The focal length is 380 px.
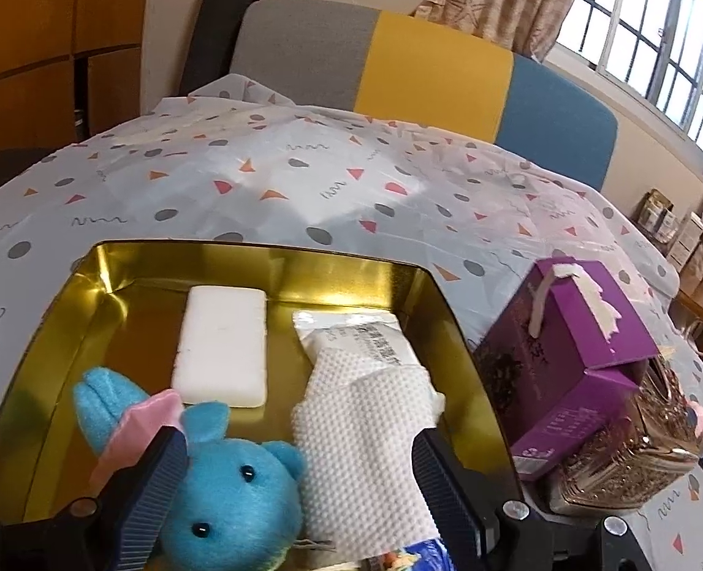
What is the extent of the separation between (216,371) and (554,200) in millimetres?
736

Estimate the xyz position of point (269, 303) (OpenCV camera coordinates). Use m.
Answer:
(-0.067, 0.015, 0.306)

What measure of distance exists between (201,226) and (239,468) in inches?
11.55

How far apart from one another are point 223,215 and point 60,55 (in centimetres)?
99.1

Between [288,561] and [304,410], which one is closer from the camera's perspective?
[288,561]

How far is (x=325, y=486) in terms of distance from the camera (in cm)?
16.6

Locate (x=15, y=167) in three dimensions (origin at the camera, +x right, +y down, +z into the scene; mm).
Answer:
(-586, -242, 452)

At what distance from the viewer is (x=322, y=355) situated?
23.3 cm

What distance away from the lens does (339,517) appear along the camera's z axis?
0.154 metres

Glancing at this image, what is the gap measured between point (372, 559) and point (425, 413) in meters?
0.084

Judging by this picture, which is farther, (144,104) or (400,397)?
(144,104)

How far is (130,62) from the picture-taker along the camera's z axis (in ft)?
3.454

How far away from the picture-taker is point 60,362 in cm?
19.2

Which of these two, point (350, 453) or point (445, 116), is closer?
point (350, 453)

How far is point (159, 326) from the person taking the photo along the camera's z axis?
0.259 meters

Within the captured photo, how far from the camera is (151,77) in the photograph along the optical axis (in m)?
1.173

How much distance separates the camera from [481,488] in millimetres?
81
